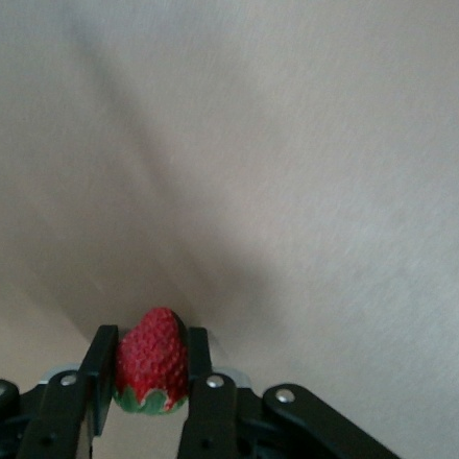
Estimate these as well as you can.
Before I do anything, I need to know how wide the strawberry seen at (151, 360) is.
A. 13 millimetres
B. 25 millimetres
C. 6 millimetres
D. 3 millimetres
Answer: B
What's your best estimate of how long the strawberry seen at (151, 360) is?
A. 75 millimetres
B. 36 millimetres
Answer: B
